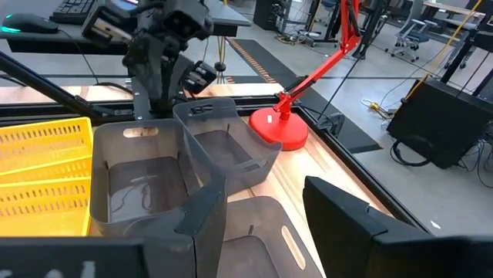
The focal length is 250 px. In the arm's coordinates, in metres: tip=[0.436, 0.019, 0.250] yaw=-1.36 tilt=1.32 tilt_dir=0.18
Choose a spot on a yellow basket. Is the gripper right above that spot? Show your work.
Yellow basket: pixel (45, 205)
Where the gripper would land: below the image
Offset right in the image ~ -0.260 m
Offset up in the image ~ 0.153 m
Image right, in the arm's axes = (cos(yaw), sin(yaw)) = (cos(-1.36), sin(-1.36)) = (0.209, -0.978)
Image up, in the arm's axes = (-sin(yaw), cos(yaw)) = (0.978, 0.209)
Move = offset right * image right + offset up * image up = -0.260 * (0.209, -0.978) + 0.153 * (0.978, 0.209) = (0.095, 0.286) m
Goal = tip + move = (0.436, 0.019) + (0.095, 0.286) = (0.531, 0.305) m
Distance to move = sqrt(0.095**2 + 0.286**2) = 0.301 m
Lined up (within 0.02 m)? 0.301 >= 0.02, so no
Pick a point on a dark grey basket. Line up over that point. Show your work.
Dark grey basket: pixel (239, 150)
Where the gripper would land: below the image
Offset right in the image ~ 0.012 m
Offset up in the image ~ 0.350 m
Image right, in the arm's axes = (cos(yaw), sin(yaw)) = (cos(-1.36), sin(-1.36)) = (0.209, -0.978)
Image up, in the arm's axes = (-sin(yaw), cos(yaw)) = (0.978, 0.209)
Move = offset right * image right + offset up * image up = 0.012 * (0.209, -0.978) + 0.350 * (0.978, 0.209) = (0.345, 0.061) m
Goal = tip + move = (0.436, 0.019) + (0.345, 0.061) = (0.781, 0.080) m
Distance to move = sqrt(0.345**2 + 0.061**2) = 0.350 m
Already lined up (within 0.02 m)? 0.350 >= 0.02, so no
